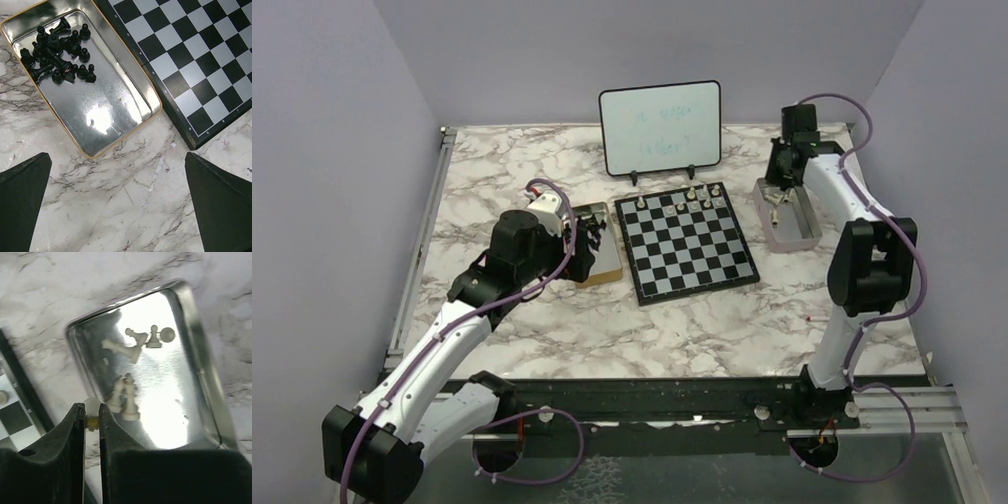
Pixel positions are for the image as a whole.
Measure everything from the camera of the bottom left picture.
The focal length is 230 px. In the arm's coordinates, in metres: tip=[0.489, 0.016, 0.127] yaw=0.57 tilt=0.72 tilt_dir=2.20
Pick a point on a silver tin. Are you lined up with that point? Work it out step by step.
Silver tin: pixel (197, 357)
Where the gripper would land if lowered vertically: (102, 382)
Error right in the picture ≈ 0.101 m
Error up in the picture ≈ 0.027 m
Picture right, in the arm's axes = (cos(yaw), sin(yaw)) = (cos(0.57), sin(0.57)) = (0.842, 0.540)
Picture up, in the arm's axes = (-sin(yaw), cos(yaw)) = (-0.540, 0.842)
Move = error right × picture right + error up × picture up = 0.101 × (0.842, 0.540) + 0.027 × (-0.540, 0.842) = (0.070, 0.077) m
Target = tip + move = (0.489, 0.016) + (0.070, 0.077) = (0.559, 0.093) m
Distance to move = √(0.070² + 0.077²) = 0.104 m
Lined up (within 0.02 m)? 0.104 ≥ 0.02, so no
